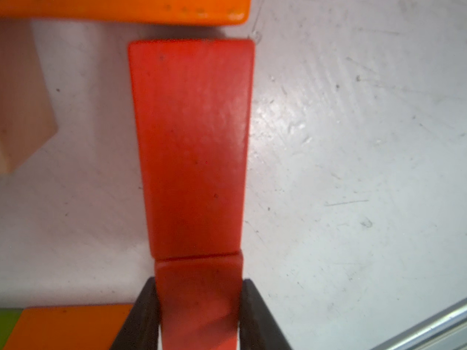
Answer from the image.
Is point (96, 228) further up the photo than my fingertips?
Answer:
Yes.
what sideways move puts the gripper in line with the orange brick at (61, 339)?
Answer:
Left 6.0 cm.
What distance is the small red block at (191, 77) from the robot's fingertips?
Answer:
7.7 cm.
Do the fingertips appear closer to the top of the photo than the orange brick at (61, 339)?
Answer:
Yes.
